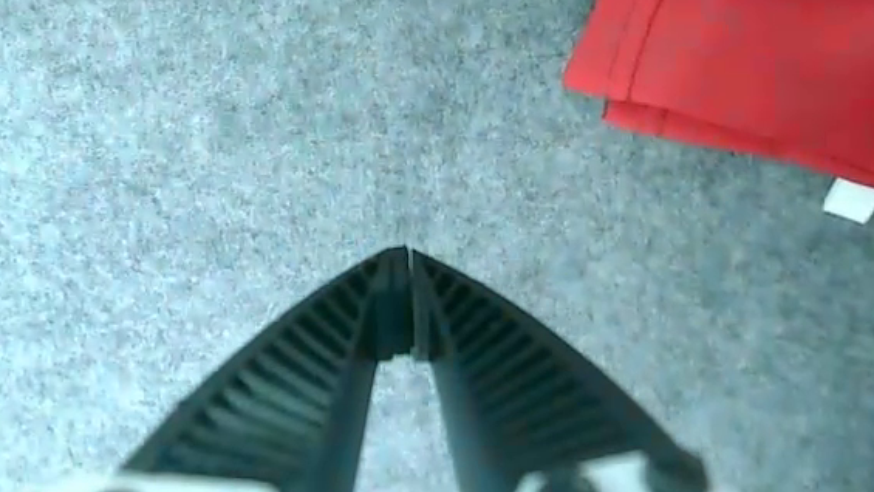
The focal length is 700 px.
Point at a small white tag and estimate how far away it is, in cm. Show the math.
Position in the image: (854, 200)
Edges: (847, 220), (858, 185)
Span in pixels = √((858 - 847)² + (220 - 185)²) = 37 px
Physical span ≈ 1.2 cm
Distance from the camera = focal length · physical span / span in pixels = 700 · 1.2 / 37 = 22.7 cm
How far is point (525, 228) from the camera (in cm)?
23.4
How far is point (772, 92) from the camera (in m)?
0.213
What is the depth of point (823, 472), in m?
0.239
